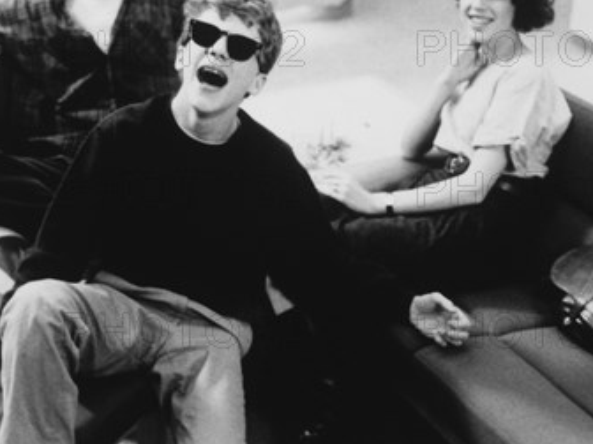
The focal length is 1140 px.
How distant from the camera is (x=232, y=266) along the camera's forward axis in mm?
2603

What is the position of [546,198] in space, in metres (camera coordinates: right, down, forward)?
(0.67, -0.06, 3.09)

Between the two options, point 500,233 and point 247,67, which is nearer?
point 247,67

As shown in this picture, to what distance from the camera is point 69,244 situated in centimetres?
248

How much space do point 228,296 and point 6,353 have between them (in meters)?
0.56

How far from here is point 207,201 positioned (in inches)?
100

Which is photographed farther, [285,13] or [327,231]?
[285,13]

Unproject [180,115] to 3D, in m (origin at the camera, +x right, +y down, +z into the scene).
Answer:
(-0.26, -0.24, 2.54)

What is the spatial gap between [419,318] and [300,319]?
398 mm

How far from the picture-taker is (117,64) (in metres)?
3.31

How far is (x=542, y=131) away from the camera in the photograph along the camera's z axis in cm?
298

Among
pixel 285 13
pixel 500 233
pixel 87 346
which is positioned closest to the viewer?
pixel 87 346

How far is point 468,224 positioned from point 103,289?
1.01 m

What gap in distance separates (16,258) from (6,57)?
691 mm

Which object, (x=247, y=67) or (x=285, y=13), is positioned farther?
(x=285, y=13)

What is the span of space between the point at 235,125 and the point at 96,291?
51 centimetres

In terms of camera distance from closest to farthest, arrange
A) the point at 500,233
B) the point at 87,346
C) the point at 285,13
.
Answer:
the point at 87,346
the point at 500,233
the point at 285,13

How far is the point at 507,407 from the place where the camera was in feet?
8.31

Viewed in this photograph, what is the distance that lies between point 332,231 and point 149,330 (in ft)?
1.68

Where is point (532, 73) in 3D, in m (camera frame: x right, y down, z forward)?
(0.60, -0.38, 2.94)

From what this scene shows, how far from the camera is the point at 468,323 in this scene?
2.70 m

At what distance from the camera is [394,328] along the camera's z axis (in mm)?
2802

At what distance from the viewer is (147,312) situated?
251 centimetres
